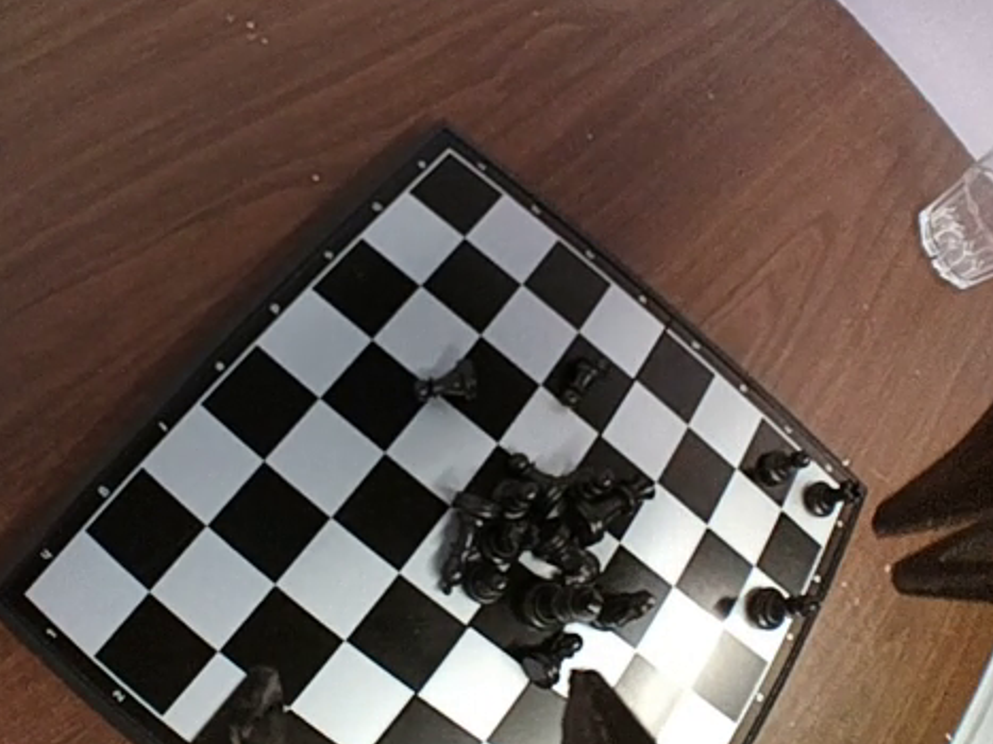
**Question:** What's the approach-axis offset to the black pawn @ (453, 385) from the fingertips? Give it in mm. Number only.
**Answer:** 174

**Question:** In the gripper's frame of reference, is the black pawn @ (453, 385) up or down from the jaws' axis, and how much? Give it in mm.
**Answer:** 42 down

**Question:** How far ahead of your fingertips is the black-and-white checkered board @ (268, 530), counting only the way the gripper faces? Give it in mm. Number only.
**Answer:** 130

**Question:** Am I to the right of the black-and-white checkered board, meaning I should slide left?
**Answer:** Yep

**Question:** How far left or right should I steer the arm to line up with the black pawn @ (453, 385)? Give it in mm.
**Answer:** 10 to the right

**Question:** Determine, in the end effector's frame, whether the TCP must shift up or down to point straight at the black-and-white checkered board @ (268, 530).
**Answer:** down

